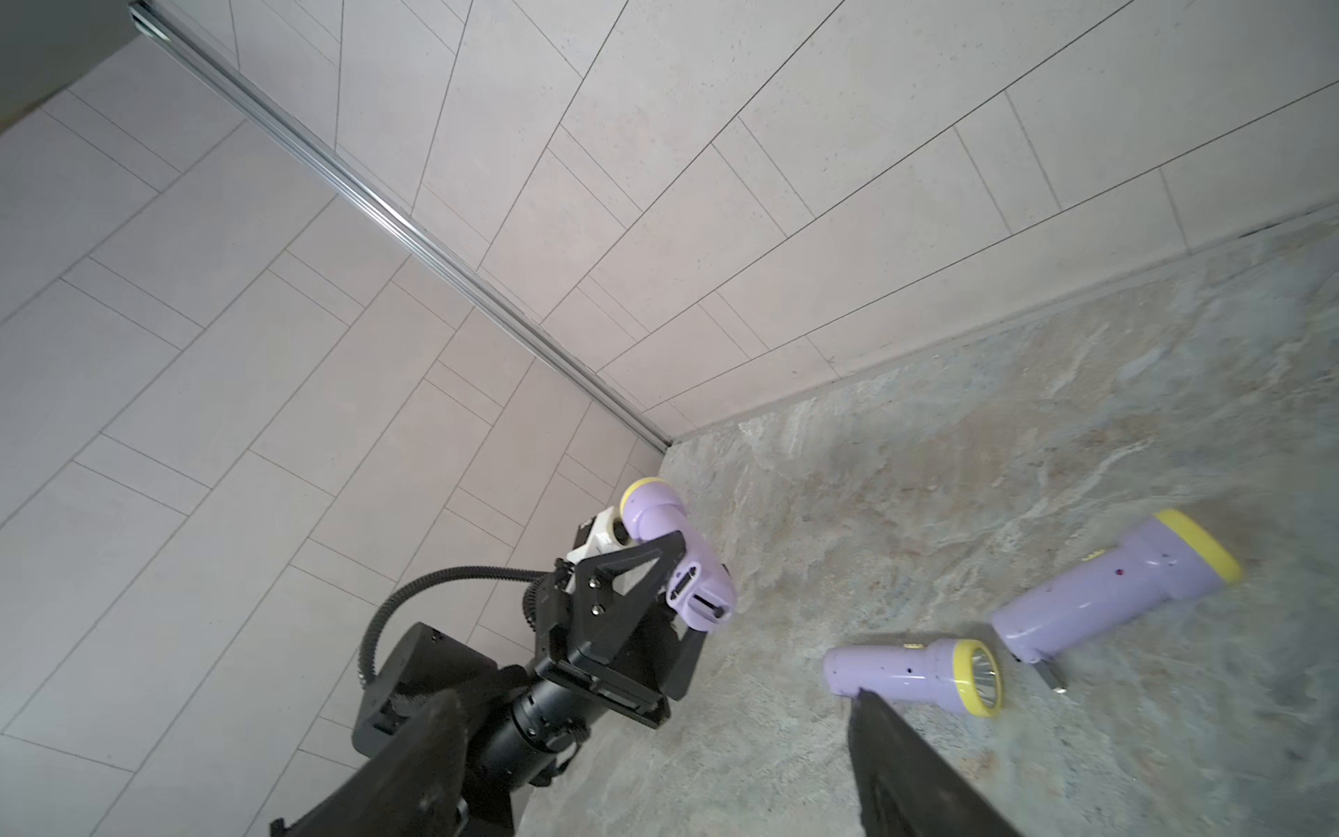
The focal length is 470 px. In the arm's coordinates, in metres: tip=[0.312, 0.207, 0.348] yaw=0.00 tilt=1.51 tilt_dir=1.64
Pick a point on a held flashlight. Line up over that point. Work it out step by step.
Held flashlight: pixel (702, 556)
Spot straight below the gripper: below the picture
Gap right in the picture ≈ -0.066 m
Gap up in the picture ≈ 0.159 m
Picture right, in the arm's axes = (cos(yaw), sin(yaw)) = (cos(0.00), sin(0.00)) = (1.000, 0.000)
Picture up, in the arm's axes = (-sin(yaw), cos(yaw)) = (0.000, 1.000)
Move = gap right * picture right + gap up * picture up = -0.066 * (1.000, 0.000) + 0.159 * (0.000, 1.000) = (-0.066, 0.159) m
New position = tip + move = (0.312, 0.207) + (-0.066, 0.159) = (0.246, 0.366) m
Length of the move = sqrt((-0.066)^2 + 0.159^2) = 0.172 m
Already lined up (within 0.02 m)? 0.172 >= 0.02, so no
